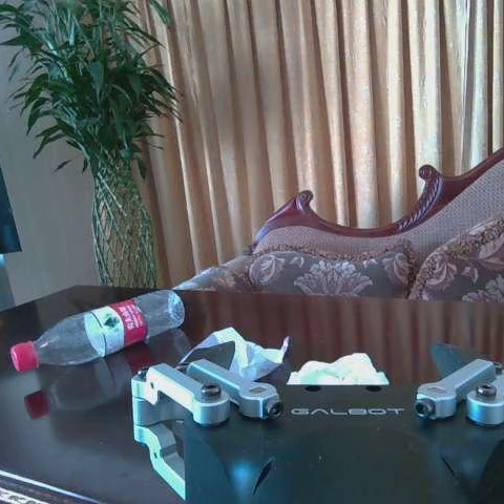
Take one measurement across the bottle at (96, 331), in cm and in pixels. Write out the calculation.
True size ≈ 5.8 cm
Edges: (90, 311), (104, 353)
Size in the image = √((104 - 90)² + (353 - 311)²) = 44 px
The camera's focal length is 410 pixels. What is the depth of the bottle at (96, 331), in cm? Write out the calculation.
Depth = focal length · true size / size in the image = 410 · 5.8 / 44 = 54.0 cm
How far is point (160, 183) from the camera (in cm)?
281.1
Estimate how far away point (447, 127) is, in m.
2.136
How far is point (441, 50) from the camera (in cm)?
206.1
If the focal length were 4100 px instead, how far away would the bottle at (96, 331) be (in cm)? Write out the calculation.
Depth = focal length · true size / size in the image = 4100 · 5.8 / 44 = 540.5 cm
